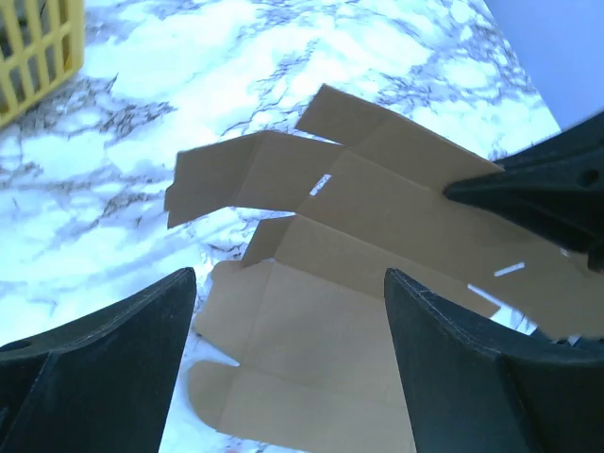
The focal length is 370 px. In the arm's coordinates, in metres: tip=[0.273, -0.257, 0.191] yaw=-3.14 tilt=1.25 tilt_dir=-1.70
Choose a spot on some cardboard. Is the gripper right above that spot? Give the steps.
Cardboard: at (298, 316)
Spot straight below the gripper: (217, 322)
Error right in the image ≈ 0.071 m
Error up in the image ≈ 0.008 m
Image right, in the arm's axes = (cos(yaw), sin(yaw)) = (cos(-3.14), sin(-3.14)) = (-1.000, -0.002)
Image up, in the arm's axes = (-sin(yaw), cos(yaw)) = (0.002, -1.000)
Move = error right × image right + error up × image up = 0.071 × (-1.000, -0.002) + 0.008 × (0.002, -1.000) = (-0.071, -0.008) m
Goal = tip + move = (0.273, -0.257) + (-0.071, -0.008) = (0.202, -0.265) m
Length of the move = √((-0.071)² + (-0.008)²) = 0.071 m
Lined up (within 0.02 m)? 0.071 ≥ 0.02, so no
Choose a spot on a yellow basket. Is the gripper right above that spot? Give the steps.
Yellow basket: at (41, 30)
Spot straight below the gripper: (217, 322)
Error right in the image ≈ -0.140 m
Error up in the image ≈ 0.169 m
Image right, in the arm's axes = (cos(yaw), sin(yaw)) = (cos(-3.14), sin(-3.14)) = (-1.000, -0.002)
Image up, in the arm's axes = (-sin(yaw), cos(yaw)) = (0.002, -1.000)
Move = error right × image right + error up × image up = -0.140 × (-1.000, -0.002) + 0.169 × (0.002, -1.000) = (0.140, -0.169) m
Goal = tip + move = (0.273, -0.257) + (0.140, -0.169) = (0.413, -0.426) m
Length of the move = √(0.140² + (-0.169)²) = 0.219 m
Lined up (within 0.02 m)? 0.219 ≥ 0.02, so no
